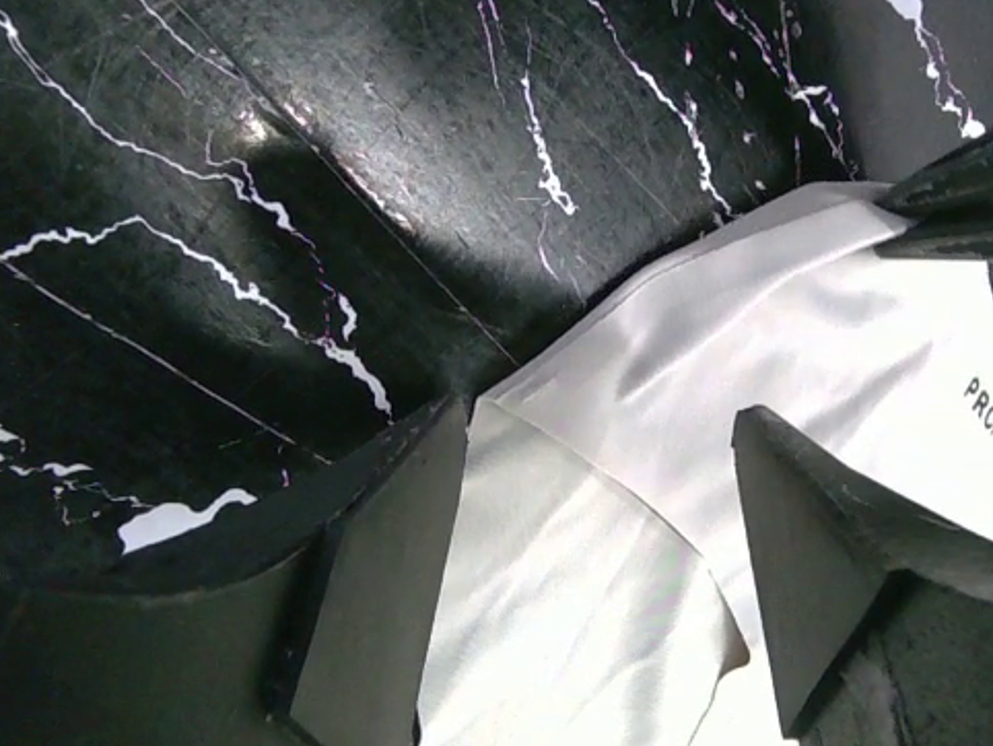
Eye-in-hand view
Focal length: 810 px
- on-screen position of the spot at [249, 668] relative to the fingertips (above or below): below
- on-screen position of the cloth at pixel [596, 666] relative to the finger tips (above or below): below
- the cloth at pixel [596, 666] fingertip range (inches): 3
